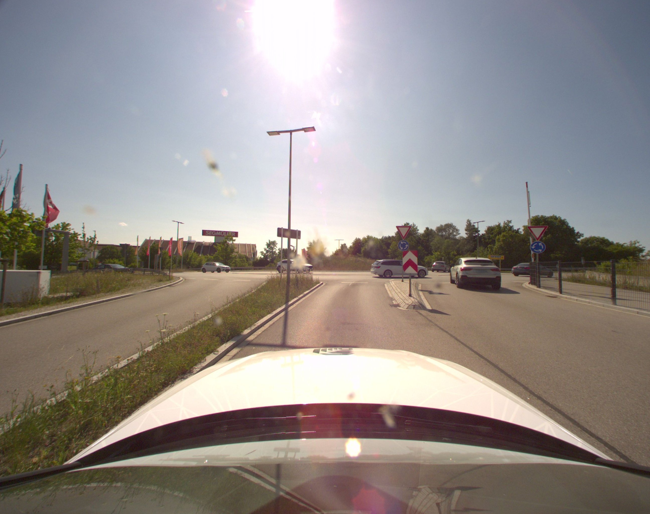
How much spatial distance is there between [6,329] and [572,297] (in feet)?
52.4

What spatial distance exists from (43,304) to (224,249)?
52727 millimetres

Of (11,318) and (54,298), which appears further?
(54,298)

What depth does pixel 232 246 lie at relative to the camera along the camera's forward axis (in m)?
62.3

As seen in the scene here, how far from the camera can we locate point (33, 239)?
8873 millimetres

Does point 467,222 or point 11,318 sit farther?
point 467,222

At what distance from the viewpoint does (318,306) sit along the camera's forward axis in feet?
24.7

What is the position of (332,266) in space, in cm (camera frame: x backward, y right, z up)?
(-3654, 50, -157)

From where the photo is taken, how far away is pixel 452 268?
14443mm

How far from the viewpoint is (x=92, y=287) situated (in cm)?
1230

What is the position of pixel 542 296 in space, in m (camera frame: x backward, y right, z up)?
(-9.21, 8.07, -1.53)

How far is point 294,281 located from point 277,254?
64752mm

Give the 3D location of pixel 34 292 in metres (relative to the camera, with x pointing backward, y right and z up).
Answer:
(-9.95, -12.05, -1.47)

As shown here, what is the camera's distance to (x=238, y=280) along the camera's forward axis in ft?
53.7

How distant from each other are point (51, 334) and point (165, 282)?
38.8 ft

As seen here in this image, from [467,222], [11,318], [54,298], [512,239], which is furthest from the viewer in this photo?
[467,222]

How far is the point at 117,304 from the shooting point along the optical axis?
26.8ft

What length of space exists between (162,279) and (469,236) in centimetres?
7423

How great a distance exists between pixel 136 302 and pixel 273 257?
63714mm

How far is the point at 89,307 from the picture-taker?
299 inches

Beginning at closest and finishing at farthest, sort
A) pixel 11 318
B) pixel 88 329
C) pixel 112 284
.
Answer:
pixel 88 329, pixel 11 318, pixel 112 284

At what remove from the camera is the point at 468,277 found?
1124cm

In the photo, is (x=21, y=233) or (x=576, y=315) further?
(x=21, y=233)
